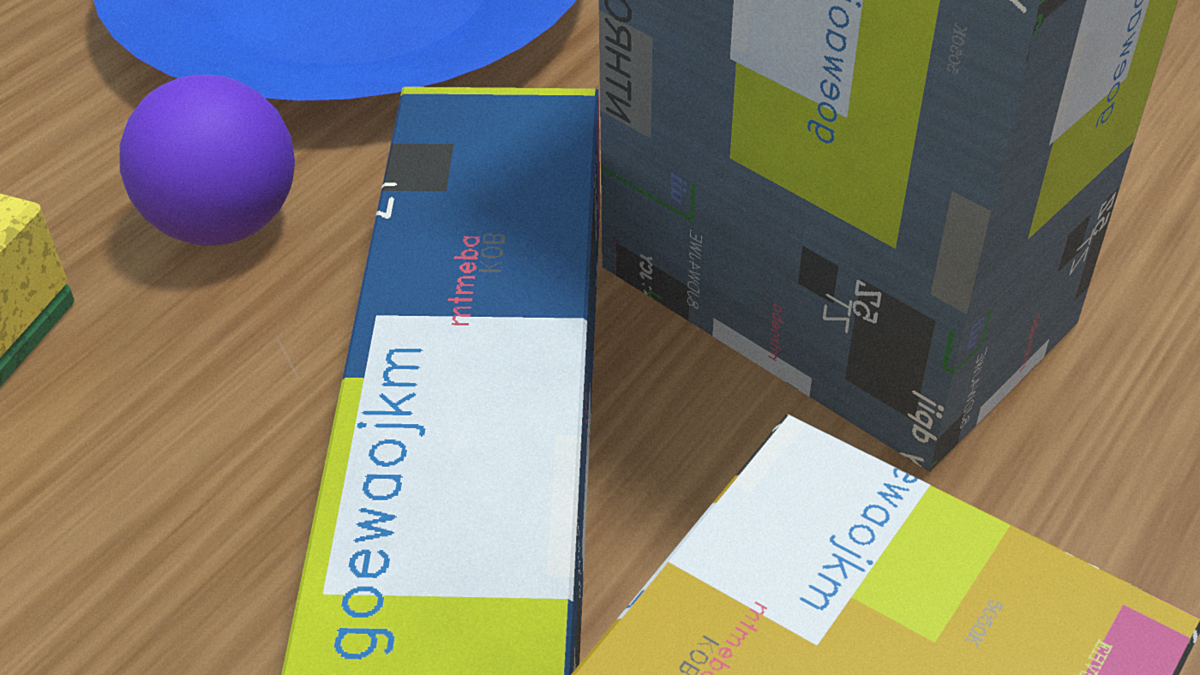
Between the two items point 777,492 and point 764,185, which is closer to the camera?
point 777,492

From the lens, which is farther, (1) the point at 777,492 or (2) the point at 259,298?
(2) the point at 259,298

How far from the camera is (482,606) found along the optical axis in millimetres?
266

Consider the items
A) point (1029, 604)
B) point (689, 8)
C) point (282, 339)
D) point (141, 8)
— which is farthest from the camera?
point (141, 8)

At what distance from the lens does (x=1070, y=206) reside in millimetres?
317

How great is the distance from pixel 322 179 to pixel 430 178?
7.4cm

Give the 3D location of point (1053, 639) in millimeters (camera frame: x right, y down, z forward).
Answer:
(65, 44, 214)

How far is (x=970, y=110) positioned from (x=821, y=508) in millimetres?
86

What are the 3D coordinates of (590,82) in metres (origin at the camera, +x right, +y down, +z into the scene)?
(-0.003, -0.076, 0.444)

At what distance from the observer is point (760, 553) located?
22.6cm

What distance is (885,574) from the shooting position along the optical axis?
0.223 m

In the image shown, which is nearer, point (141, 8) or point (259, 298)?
point (259, 298)

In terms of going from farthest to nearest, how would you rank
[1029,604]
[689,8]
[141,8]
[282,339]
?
[141,8] → [282,339] → [689,8] → [1029,604]

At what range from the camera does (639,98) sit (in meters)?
0.337

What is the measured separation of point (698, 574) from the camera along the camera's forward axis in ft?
0.732

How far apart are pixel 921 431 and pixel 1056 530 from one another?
36 mm

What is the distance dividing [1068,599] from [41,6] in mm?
385

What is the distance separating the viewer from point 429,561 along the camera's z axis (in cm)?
27.3

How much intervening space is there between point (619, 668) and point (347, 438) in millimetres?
102

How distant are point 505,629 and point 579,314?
80 mm

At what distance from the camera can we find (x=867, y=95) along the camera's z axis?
0.287 m

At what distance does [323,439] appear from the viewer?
347 millimetres

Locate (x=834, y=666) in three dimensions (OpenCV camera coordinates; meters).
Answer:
(0.033, 0.047, 0.212)
